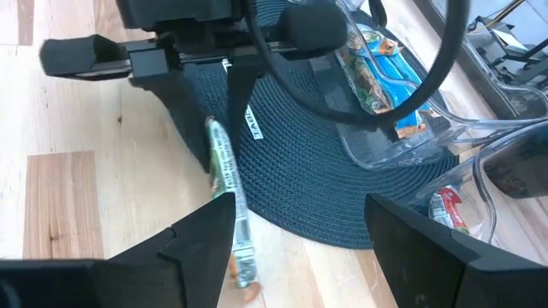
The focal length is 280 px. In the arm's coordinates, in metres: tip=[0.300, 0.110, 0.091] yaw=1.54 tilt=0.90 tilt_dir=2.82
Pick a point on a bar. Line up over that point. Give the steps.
Bar: pixel (227, 185)
Spot straight below the gripper: (249, 238)
Error right in the picture ≈ -0.018 m
Error up in the picture ≈ 0.029 m
Picture right, in the arm's axes = (cos(yaw), sin(yaw)) = (cos(1.54), sin(1.54)) = (0.031, 1.000)
Picture up, in the arm's axes = (-sin(yaw), cos(yaw)) = (-1.000, 0.031)
Move = error right · picture right + error up · picture up = -0.018 · (0.031, 1.000) + 0.029 · (-1.000, 0.031) = (-0.030, -0.017) m
New position = tip + move = (0.300, 0.110) + (-0.030, -0.017) = (0.270, 0.093) m
Distance to move = √((-0.030)² + (-0.017)²) = 0.034 m
Lined up before moving (within 0.02 m)? 0.034 ≥ 0.02, so no
